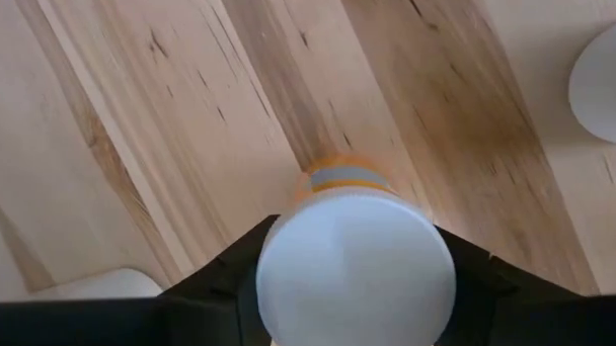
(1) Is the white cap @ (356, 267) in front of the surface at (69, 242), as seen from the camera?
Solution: Yes.
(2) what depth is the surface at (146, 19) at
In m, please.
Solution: The surface at (146, 19) sits about 0.15 m away.
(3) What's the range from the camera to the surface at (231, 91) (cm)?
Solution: It's roughly 14 cm from the lens.
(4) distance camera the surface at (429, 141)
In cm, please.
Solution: It's roughly 13 cm from the lens.
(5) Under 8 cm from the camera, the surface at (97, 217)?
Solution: No.
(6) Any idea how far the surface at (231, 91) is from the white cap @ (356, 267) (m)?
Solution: I'd say 0.10 m.
